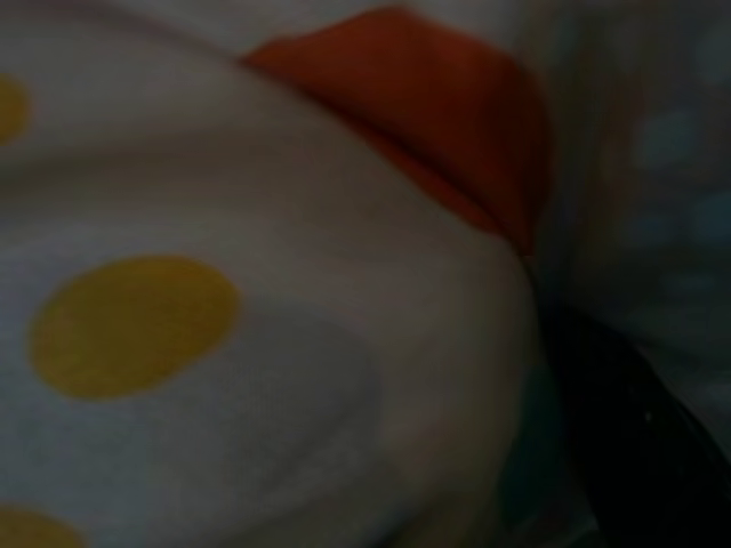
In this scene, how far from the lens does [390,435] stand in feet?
0.202

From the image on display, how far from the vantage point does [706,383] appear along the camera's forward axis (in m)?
0.082

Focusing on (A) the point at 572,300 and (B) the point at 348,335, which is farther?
(A) the point at 572,300

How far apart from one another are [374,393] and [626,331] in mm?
51

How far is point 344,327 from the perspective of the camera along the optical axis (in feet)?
0.199

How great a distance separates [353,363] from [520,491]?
0.039m

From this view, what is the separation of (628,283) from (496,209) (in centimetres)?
2.8

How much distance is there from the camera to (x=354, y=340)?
0.200 ft

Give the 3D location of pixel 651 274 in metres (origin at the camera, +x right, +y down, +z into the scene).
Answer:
(0.048, 0.000, 0.079)

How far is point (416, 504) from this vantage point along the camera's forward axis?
6.2 centimetres

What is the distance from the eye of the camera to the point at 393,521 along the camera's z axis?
0.061m

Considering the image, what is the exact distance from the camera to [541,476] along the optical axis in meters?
0.079

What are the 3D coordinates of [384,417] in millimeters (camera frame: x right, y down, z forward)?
(2, 19, 62)

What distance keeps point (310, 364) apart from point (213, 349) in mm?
12

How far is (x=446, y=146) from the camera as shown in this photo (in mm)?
71

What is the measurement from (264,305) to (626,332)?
0.065 meters

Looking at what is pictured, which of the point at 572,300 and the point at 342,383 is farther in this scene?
the point at 572,300

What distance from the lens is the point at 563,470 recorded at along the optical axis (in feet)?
0.267

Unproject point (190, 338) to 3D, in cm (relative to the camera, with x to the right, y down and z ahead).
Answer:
(-2.2, 0.8, 5.8)

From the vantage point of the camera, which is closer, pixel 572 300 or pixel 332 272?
pixel 332 272
